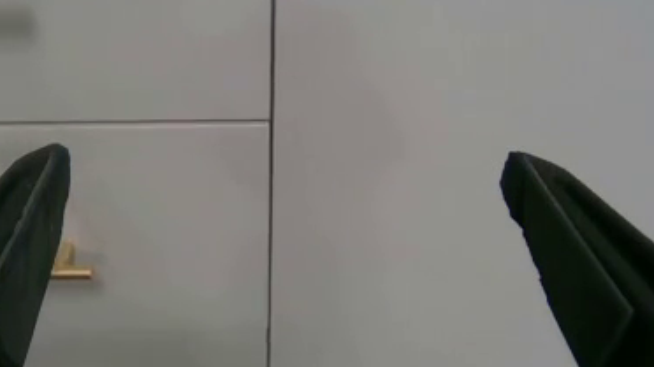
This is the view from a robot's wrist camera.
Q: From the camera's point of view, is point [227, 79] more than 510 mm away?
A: no
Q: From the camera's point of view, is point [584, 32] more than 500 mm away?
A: no
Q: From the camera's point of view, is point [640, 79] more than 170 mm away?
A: yes
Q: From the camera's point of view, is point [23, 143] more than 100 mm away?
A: yes
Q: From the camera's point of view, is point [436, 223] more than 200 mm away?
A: yes
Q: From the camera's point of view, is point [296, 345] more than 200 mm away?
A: yes
